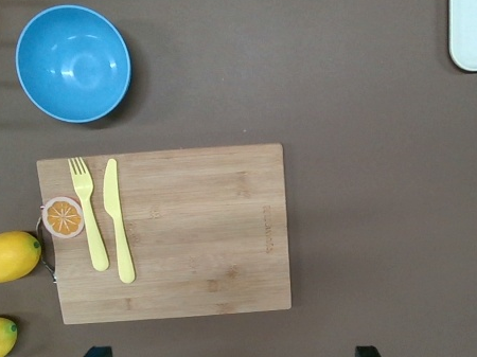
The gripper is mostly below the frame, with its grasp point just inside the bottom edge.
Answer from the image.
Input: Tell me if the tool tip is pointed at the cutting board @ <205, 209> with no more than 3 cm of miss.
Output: No
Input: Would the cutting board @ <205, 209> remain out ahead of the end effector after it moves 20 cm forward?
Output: Yes
